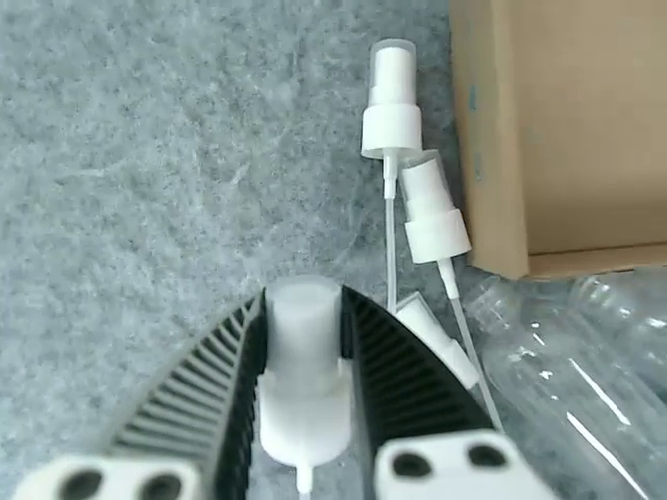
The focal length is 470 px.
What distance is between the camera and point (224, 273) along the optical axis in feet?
0.624

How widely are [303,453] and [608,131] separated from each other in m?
0.166

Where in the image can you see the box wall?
(500,134)

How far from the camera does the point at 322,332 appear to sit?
125 mm

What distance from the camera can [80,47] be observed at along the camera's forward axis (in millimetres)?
182

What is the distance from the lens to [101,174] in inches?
7.40

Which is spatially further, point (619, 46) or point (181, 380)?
point (619, 46)

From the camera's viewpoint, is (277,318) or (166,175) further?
(166,175)

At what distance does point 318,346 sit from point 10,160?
15.4 cm

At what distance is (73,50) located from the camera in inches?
7.19

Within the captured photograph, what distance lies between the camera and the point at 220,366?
10.3 cm

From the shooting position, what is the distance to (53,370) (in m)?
0.198

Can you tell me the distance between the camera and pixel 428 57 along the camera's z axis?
0.588 feet

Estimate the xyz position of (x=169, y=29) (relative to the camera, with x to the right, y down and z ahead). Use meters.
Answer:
(-0.063, -0.086, 0.180)

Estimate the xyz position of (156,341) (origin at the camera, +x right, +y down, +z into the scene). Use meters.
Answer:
(-0.073, 0.036, 0.195)

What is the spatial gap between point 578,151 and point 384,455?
0.161 m

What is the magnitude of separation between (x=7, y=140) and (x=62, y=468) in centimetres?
16.5
